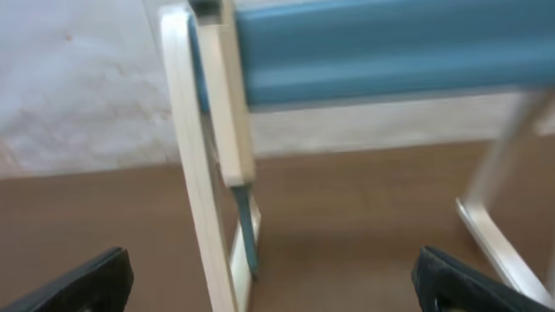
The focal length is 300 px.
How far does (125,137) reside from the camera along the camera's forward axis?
1.842ft

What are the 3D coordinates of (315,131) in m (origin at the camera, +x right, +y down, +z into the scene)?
(0.069, -0.045, 0.544)

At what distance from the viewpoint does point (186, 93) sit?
0.217m

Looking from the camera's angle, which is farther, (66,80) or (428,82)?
(66,80)

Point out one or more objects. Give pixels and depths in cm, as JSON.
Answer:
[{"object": "white leg", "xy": [193, 176], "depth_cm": 24.0}, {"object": "pipette", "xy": [238, 147], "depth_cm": 20.0}]

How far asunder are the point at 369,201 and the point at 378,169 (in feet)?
0.276

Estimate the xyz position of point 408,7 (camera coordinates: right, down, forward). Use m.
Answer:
(0.082, -0.094, 0.190)

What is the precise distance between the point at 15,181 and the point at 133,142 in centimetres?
29.0

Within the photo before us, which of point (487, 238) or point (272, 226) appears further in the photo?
point (272, 226)

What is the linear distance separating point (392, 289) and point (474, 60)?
235 millimetres

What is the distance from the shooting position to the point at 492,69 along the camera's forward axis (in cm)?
19.5

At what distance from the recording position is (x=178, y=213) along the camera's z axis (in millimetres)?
462

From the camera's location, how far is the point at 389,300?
30.4cm

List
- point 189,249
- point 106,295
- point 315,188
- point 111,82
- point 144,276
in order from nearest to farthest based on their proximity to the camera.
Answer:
point 106,295 < point 144,276 < point 189,249 < point 315,188 < point 111,82

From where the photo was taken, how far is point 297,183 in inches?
19.40

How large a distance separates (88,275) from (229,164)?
13.1cm

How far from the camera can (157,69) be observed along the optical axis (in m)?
0.500

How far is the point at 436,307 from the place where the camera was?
0.084m
